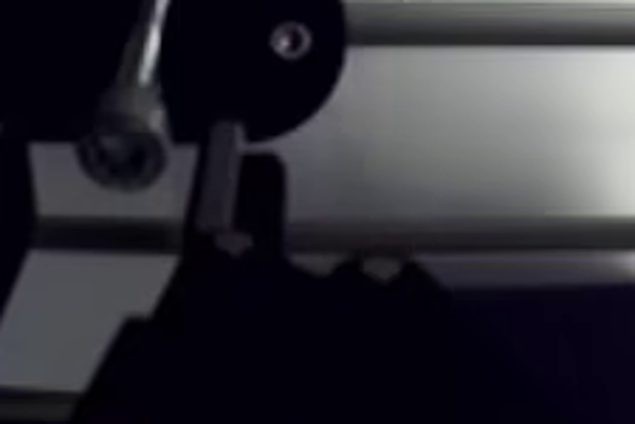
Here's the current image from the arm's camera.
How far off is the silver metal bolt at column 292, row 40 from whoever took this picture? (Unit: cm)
~21.6 cm
